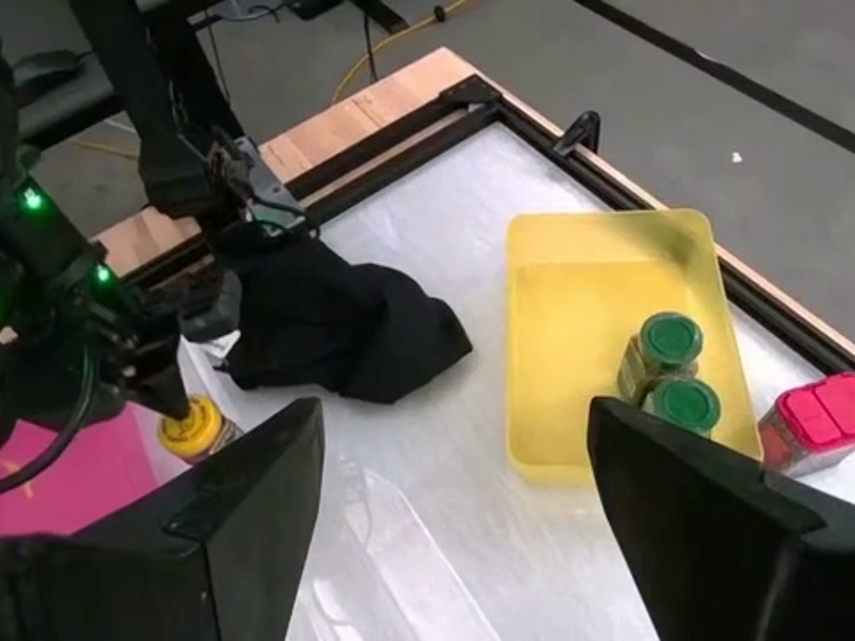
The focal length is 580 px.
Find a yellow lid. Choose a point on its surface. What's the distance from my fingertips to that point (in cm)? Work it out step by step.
Where the fingertips would meet: pixel (463, 422), depth ~ 10.9 cm
Yellow lid: pixel (189, 435), depth ~ 44.5 cm
Forward = object depth - fingertip depth = 44.5 - 10.9 = 33.6 cm
Right of the fingertips ~ -17.9 cm
Down from the fingertips ~ 6.8 cm
Straight-line distance = sqrt(forward**2 + right**2 + down**2) = sqrt(33.6**2 + (-17.9)**2 + 6.8**2) = 38.7 cm
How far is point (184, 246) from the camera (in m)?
0.692
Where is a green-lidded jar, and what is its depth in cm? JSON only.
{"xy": [684, 403], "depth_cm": 39.7}
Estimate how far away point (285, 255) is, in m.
0.607
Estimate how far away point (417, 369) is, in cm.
52.4
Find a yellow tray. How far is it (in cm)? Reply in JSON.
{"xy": [604, 267], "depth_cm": 59.7}
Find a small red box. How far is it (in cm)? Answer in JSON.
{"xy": [830, 415], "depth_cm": 40.6}
